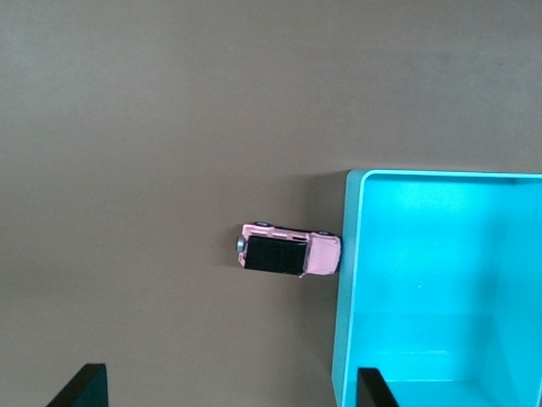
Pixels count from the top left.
If you want to line up with the pink jeep toy seen at 267,248, is it a left or a right move?
Answer:
Right
Along the gripper's pointing direction, how far is the fingertip plane from the pink jeep toy seen at 267,248?
Answer:
~34.6 cm
